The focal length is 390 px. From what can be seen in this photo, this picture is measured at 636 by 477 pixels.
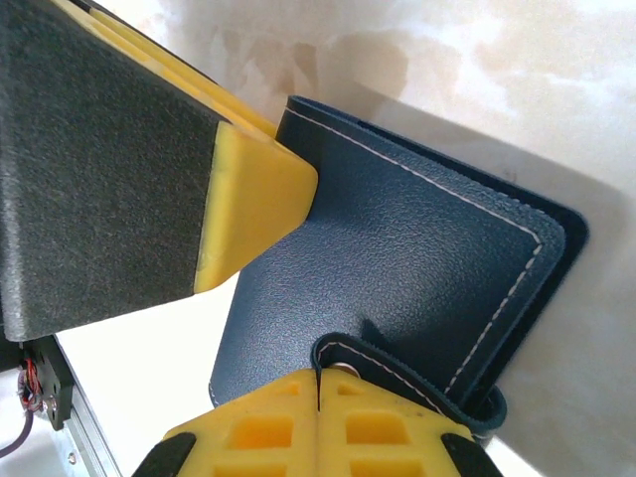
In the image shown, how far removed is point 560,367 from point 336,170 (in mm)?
65

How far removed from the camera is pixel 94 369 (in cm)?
27.5

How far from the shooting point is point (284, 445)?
0.234 feet

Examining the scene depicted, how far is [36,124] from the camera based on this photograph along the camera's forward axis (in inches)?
2.20

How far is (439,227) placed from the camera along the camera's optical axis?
8.3cm

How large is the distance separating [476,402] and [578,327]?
2.6cm

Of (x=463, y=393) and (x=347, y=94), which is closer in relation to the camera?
(x=463, y=393)

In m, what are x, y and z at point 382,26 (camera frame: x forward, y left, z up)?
(0.096, -0.016, 0.053)

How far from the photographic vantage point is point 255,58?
0.127 m

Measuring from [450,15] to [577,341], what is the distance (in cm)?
7.3

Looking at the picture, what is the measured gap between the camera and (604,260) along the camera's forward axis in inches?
2.83

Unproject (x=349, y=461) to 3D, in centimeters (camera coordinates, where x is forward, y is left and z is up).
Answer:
(5.7, -0.5, -3.2)

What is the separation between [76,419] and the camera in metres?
0.326

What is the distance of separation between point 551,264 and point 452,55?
1.94 inches

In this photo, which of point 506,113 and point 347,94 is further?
point 347,94

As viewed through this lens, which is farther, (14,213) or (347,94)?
(347,94)

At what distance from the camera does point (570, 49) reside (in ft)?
0.234

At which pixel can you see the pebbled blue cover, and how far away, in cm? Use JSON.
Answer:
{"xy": [397, 249], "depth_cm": 8.9}
